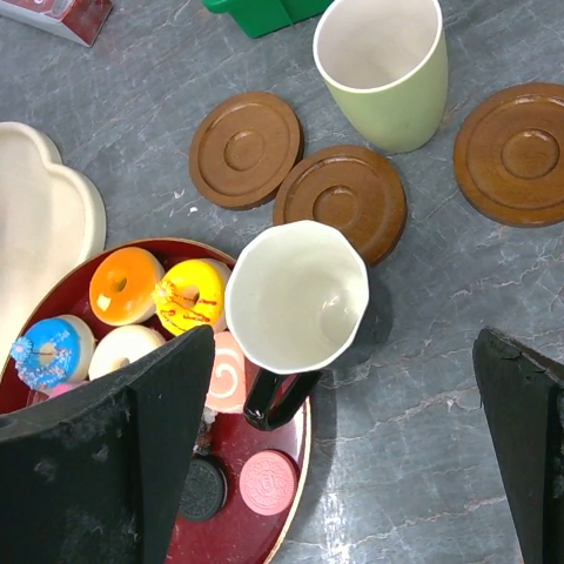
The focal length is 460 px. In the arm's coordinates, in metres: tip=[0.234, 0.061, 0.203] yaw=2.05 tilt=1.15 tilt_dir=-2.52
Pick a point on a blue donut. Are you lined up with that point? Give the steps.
Blue donut: at (53, 331)
Spot straight below the gripper: (424, 369)
Gap right in the picture ≈ -0.310 m
Gap up in the picture ≈ 0.037 m
Picture right, in the arm's axes = (cos(yaw), sin(yaw)) = (cos(2.05), sin(2.05)) = (-0.461, 0.887)
Picture up, in the arm's axes = (-sin(yaw), cos(yaw)) = (-0.887, -0.461)
Move = gap right × picture right + gap up × picture up = -0.310 × (-0.461, 0.887) + 0.037 × (-0.887, -0.461) = (0.110, -0.292) m
Target = tip + move = (0.234, 0.061) + (0.110, -0.292) = (0.344, -0.231) m
Distance to move = √(0.110² + (-0.292)²) = 0.312 m
Lined up (within 0.02 m)? 0.312 ≥ 0.02, so no
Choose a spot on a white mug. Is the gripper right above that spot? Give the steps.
White mug: at (296, 290)
Spot straight below the gripper: (424, 369)
Gap right in the picture ≈ -0.076 m
Gap up in the picture ≈ 0.052 m
Picture right, in the arm's axes = (cos(yaw), sin(yaw)) = (cos(2.05), sin(2.05)) = (-0.461, 0.887)
Picture up, in the arm's axes = (-sin(yaw), cos(yaw)) = (-0.887, -0.461)
Move = gap right × picture right + gap up × picture up = -0.076 × (-0.461, 0.887) + 0.052 × (-0.887, -0.461) = (-0.011, -0.091) m
Target = tip + move = (0.234, 0.061) + (-0.011, -0.091) = (0.223, -0.030) m
Distance to move = √((-0.011)² + (-0.091)²) = 0.092 m
Lined up (within 0.02 m)? 0.092 ≥ 0.02, so no
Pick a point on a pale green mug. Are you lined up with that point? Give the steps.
Pale green mug: at (380, 49)
Spot straight below the gripper: (424, 369)
Gap right in the picture ≈ -0.013 m
Gap up in the picture ≈ 0.229 m
Picture right, in the arm's axes = (cos(yaw), sin(yaw)) = (cos(2.05), sin(2.05)) = (-0.461, 0.887)
Picture up, in the arm's axes = (-sin(yaw), cos(yaw)) = (-0.887, -0.461)
Move = gap right × picture right + gap up × picture up = -0.013 × (-0.461, 0.887) + 0.229 × (-0.887, -0.461) = (-0.197, -0.117) m
Target = tip + move = (0.234, 0.061) + (-0.197, -0.117) = (0.037, -0.056) m
Distance to move = √((-0.197)² + (-0.117)²) = 0.229 m
Lined up (within 0.02 m)? 0.229 ≥ 0.02, so no
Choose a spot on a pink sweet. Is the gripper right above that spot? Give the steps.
Pink sweet: at (268, 482)
Spot straight below the gripper: (424, 369)
Gap right in the picture ≈ -0.115 m
Gap up in the picture ≈ -0.079 m
Picture right, in the arm's axes = (cos(yaw), sin(yaw)) = (cos(2.05), sin(2.05)) = (-0.461, 0.887)
Picture up, in the arm's axes = (-sin(yaw), cos(yaw)) = (-0.887, -0.461)
Move = gap right × picture right + gap up × picture up = -0.115 × (-0.461, 0.887) + (-0.079) × (-0.887, -0.461) = (0.123, -0.066) m
Target = tip + move = (0.234, 0.061) + (0.123, -0.066) = (0.357, -0.005) m
Distance to move = √(0.123² + (-0.066)²) = 0.140 m
Lined up (within 0.02 m)? 0.140 ≥ 0.02, so no
